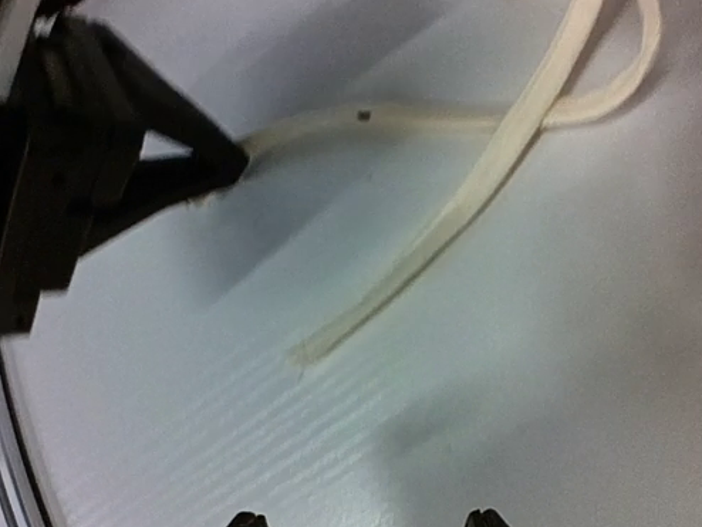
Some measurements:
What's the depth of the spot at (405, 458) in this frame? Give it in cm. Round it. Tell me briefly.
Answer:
14cm from the camera.
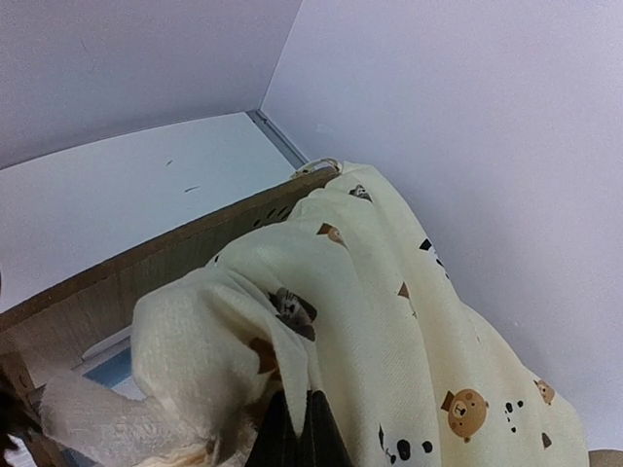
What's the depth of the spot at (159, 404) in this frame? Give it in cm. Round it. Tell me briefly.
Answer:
8cm from the camera.
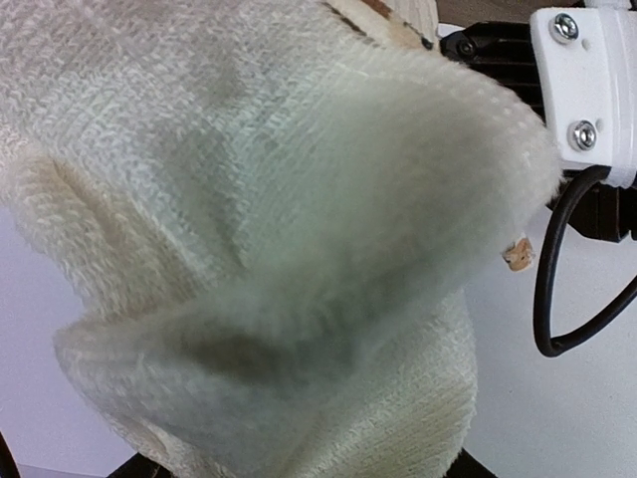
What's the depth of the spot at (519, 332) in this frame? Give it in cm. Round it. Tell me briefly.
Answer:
26cm from the camera.
